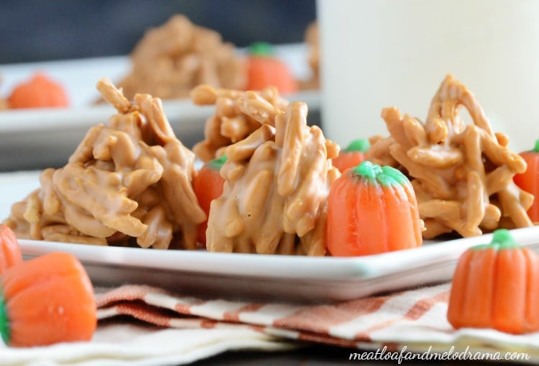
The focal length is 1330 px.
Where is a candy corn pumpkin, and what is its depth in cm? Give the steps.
Location: (371, 212)
Edge pixels: (326, 227), (415, 198)
Apparent size = sqrt((415 - 326)**2 + (227 - 198)**2) = 94 px
Real size ~ 2.2 cm
Depth = focal length * real size / apparent size = 1330 * 2.2 / 94 = 31.1 cm
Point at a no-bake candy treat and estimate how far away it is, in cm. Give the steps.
Location: (118, 184)
Edge pixels: (15, 231), (190, 151)
Apparent size = sqrt((190 - 15)**2 + (231 - 151)**2) = 192 px
Real size ~ 5.2 cm
Depth = focal length * real size / apparent size = 1330 * 5.2 / 192 = 36.0 cm
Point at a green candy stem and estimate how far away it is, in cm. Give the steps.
Location: (380, 174)
Edge pixels: (353, 167), (409, 181)
Apparent size = sqrt((409 - 353)**2 + (181 - 167)**2) = 58 px
Real size ~ 1.4 cm
Depth = focal length * real size / apparent size = 1330 * 1.4 / 58 = 32.1 cm
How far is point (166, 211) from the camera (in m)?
0.36
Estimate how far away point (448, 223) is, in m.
0.35
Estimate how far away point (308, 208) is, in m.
0.32
